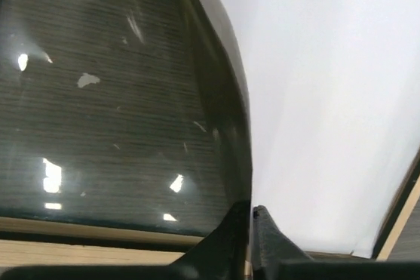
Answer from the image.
<question>What's the left-right separation from the fingertips to the glossy pane located at (90,101)?
[A] right by 8.2 centimeters
[B] left by 8.2 centimeters</question>
<answer>B</answer>
<question>Along the gripper's forward direction, how far do the fingertips have left to the glossy pane located at (90,101)?
[A] 5.4 centimeters
[B] 3.1 centimeters</question>
<answer>A</answer>
